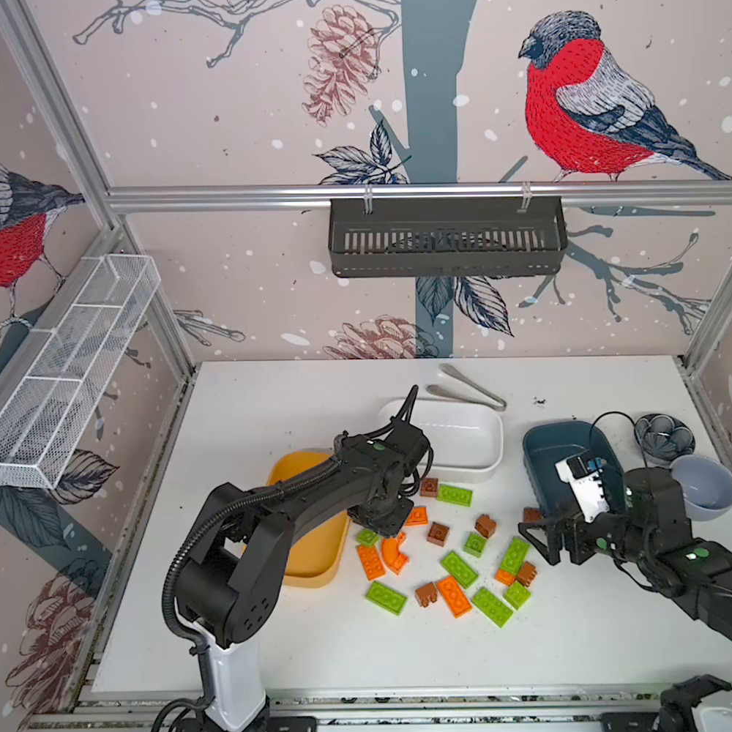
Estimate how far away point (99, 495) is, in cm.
96.1
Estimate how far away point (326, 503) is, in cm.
59.3
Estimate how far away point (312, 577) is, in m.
0.850
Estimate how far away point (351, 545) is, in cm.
94.7
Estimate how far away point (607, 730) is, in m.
0.753
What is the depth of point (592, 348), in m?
1.283
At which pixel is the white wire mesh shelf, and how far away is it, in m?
(63, 370), 0.806 m
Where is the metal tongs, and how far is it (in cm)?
(462, 386), 121.4 cm
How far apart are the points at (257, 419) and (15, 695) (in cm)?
61.0
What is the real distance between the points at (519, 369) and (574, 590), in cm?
51.5
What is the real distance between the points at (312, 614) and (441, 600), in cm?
21.3
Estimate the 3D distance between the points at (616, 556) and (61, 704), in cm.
87.2
